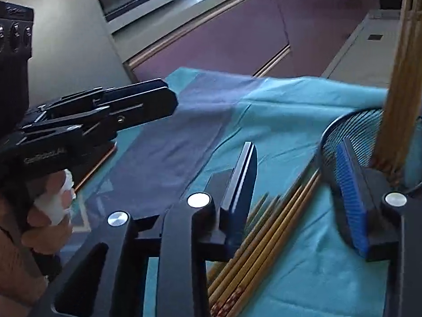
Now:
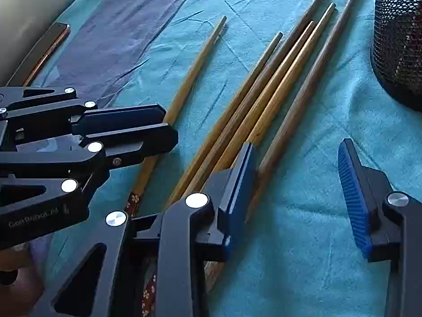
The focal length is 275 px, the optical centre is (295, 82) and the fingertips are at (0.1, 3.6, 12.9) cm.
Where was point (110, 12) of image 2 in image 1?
[153, 144]
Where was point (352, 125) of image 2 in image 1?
[316, 258]
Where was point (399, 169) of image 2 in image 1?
[341, 284]
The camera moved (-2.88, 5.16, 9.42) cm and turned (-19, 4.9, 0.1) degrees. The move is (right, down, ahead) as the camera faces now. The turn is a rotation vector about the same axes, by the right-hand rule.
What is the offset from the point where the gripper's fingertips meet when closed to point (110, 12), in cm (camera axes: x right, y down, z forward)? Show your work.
Same point in image 1: (153, 144)
Lens distortion: too large to triangulate
Depth ≈ 24.7 cm
Right of the camera ≈ -20.5 cm
Down from the camera ≈ -7.7 cm
Offset = (right, down, depth) - fingertips = (-20.5, -7.7, 24.7) - (0.1, 3.6, 12.9) = (-20.6, -11.3, 11.8) cm
Would closing now pinch that exact spot? no
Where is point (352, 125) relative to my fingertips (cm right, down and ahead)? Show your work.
Same point in image 1: (316, 258)
Lens distortion: large, but it has little effect on this depth
Without the rotation = (316, 258) rotated by (19, -4.9, -0.1) degrees = (291, 148)
Parallax in x = 291 - 352 = -61 px
Pixels from centre = 291 - 295 = -4 px
Depth = (focal length × move right - pixels from centre × move ahead) / parallax = (275 × (-2.88) - (-4) × 9.42) / (-61) = (-792 - (-37.68)) / (-61) = -754.32 / (-61) = 12.4 cm
Right of the camera = (x - centre x) × depth / focal length = (352 - 295) × 12.4 / 275 = 2.6 cm
Down from the camera = (y - centre y) × depth / focal length = (125 - 82) × 12.4 / 275 = 1.9 cm
Offset = (right, down, depth) - fingertips = (2.6, 1.9, 12.4) - (0.1, 3.6, 12.9) = (2.5, -1.7, -0.5) cm
Would closing now pinch that exact spot? maybe
